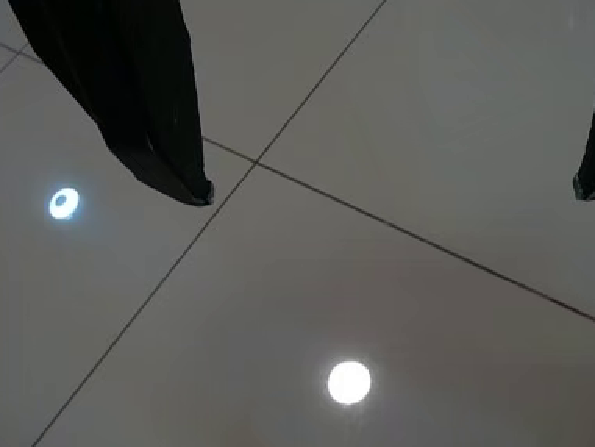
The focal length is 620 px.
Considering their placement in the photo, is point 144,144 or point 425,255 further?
point 425,255

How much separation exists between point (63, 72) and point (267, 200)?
2.232 feet

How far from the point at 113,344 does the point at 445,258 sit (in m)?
0.398

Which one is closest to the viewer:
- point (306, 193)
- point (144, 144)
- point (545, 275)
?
point (144, 144)

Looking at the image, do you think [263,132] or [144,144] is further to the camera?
[263,132]

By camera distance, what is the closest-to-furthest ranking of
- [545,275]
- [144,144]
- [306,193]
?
[144,144], [545,275], [306,193]

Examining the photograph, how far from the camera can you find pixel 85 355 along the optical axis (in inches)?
29.10

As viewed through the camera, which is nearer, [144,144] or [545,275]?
[144,144]

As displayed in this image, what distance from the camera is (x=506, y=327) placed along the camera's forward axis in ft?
1.928

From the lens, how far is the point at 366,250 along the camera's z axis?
2.235 feet

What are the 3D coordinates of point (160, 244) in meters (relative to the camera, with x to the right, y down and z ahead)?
(-0.169, 0.027, 0.777)

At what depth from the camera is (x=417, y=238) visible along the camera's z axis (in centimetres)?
66.9

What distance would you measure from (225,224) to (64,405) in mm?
280

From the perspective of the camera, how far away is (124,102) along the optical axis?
0.081 metres

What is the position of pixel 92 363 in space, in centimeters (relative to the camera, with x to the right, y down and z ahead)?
(-23.9, 16.4, 73.0)

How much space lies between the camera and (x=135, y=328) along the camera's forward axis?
73.3 centimetres

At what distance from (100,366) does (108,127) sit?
695 mm

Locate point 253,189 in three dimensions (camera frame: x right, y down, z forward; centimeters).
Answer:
(-5.3, -4.1, 77.7)

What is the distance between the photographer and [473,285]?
62.0 centimetres

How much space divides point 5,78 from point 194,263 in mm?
573

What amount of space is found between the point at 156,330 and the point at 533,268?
42.5cm

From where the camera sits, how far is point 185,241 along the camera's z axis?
30.25 inches

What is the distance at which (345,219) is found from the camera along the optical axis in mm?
710
